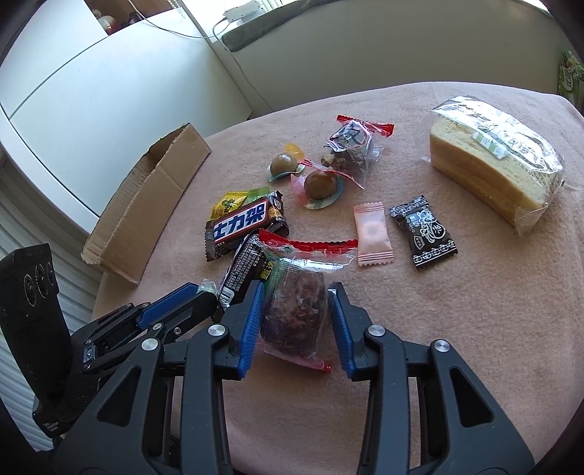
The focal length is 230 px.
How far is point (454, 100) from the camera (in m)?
0.119
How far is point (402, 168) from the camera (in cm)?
16.1
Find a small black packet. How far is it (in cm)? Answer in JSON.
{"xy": [433, 244], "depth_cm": 11.3}
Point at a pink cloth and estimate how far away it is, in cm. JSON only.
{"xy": [283, 418], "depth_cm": 9.5}
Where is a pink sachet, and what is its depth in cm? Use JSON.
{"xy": [376, 249], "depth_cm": 13.3}
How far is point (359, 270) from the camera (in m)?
0.131
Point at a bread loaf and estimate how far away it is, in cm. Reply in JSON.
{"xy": [481, 180], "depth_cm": 10.5}
